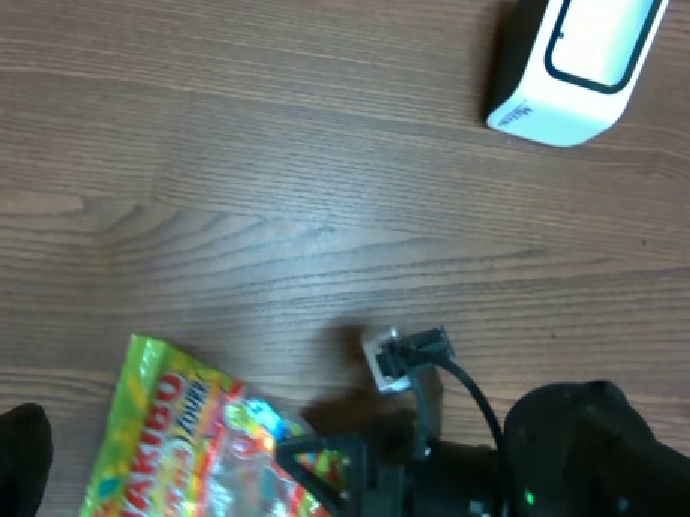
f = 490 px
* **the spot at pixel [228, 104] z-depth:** 365 millimeters
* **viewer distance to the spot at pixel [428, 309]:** 403 millimeters
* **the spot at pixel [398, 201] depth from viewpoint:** 399 millimeters
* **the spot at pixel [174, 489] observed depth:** 339 millimeters
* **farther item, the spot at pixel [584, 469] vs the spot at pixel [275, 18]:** the spot at pixel [275, 18]
